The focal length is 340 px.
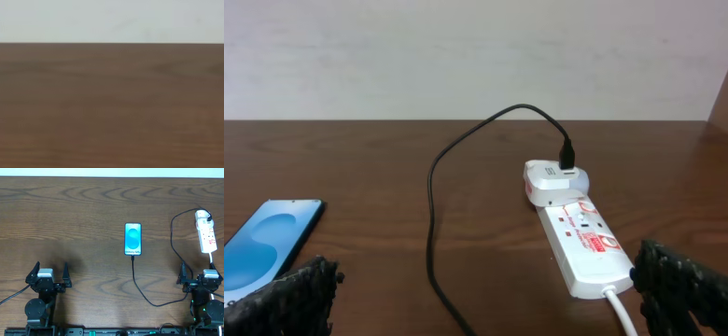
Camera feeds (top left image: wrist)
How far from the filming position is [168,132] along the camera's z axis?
38.6cm

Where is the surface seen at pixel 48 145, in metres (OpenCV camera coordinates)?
(-0.068, 0.069, 0.393)

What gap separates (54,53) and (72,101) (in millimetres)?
169

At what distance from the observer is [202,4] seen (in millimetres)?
566

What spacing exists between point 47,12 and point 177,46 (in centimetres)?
23.5

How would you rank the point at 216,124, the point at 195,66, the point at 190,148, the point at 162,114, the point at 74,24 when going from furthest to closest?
the point at 74,24 > the point at 195,66 > the point at 162,114 > the point at 216,124 > the point at 190,148

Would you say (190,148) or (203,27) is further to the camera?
(203,27)

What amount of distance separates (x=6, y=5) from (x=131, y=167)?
413 mm

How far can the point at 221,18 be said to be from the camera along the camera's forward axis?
1.870 feet

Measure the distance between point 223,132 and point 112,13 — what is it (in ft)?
1.032

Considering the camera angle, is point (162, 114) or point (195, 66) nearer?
point (162, 114)

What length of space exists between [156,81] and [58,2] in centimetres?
23.8

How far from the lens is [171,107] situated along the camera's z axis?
0.431m

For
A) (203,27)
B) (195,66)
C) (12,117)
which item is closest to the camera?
(12,117)

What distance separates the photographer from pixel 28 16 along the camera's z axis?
0.636 meters

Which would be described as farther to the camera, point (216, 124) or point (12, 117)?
point (12, 117)

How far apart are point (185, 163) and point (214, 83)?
17.4 centimetres

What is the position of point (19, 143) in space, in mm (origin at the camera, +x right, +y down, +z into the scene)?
(-101, 67, 401)

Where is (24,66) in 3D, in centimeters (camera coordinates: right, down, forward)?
(-13.6, -2.8, 57.7)

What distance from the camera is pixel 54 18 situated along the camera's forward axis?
62.9 centimetres

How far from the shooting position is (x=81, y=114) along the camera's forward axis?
1.446 ft

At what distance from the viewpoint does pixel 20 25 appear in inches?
25.52

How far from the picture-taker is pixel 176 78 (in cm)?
49.7
